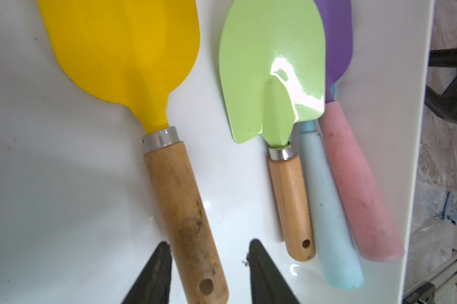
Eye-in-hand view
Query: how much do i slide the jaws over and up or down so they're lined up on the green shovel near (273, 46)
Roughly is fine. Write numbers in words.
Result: Two inches to the right, three inches up.
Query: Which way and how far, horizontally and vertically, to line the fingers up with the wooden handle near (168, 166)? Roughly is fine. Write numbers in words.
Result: One inch to the left, one inch up.
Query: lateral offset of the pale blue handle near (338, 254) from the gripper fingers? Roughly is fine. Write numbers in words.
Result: Three inches to the right.
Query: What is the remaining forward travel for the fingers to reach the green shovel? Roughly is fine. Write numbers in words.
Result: Three inches.
